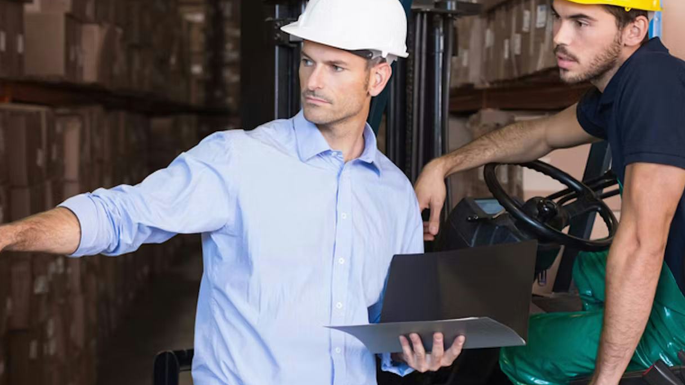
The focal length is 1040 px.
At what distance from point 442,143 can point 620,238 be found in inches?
53.9

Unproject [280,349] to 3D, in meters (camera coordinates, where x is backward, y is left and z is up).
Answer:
(-1.95, 0.12, -0.29)

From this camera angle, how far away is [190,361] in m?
2.66

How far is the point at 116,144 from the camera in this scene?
7937 mm

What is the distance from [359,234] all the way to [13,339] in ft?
11.5

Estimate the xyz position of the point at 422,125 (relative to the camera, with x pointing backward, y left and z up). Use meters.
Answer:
(-3.32, -0.26, 0.21)

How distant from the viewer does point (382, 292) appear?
2.14 metres

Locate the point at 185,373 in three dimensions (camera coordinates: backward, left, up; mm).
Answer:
(-6949, 1050, -1210)

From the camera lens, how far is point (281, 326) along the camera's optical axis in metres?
1.95

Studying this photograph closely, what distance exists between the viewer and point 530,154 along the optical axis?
115 inches

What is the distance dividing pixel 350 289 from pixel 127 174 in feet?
21.5

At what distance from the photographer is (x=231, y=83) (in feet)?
38.2

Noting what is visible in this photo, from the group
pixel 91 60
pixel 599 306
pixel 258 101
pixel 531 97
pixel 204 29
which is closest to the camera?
pixel 599 306

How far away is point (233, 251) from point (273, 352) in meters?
0.21

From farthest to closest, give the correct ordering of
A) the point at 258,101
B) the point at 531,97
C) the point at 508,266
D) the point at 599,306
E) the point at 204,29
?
the point at 204,29
the point at 531,97
the point at 258,101
the point at 599,306
the point at 508,266

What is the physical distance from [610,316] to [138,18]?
20.9 feet

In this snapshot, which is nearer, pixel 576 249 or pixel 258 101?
pixel 576 249

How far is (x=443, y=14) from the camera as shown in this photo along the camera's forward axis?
10.8ft

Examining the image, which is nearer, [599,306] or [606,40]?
[606,40]

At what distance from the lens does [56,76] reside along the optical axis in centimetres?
556

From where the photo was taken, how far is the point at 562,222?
2.76 m

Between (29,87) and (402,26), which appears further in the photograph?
(29,87)

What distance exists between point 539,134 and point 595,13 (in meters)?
0.68
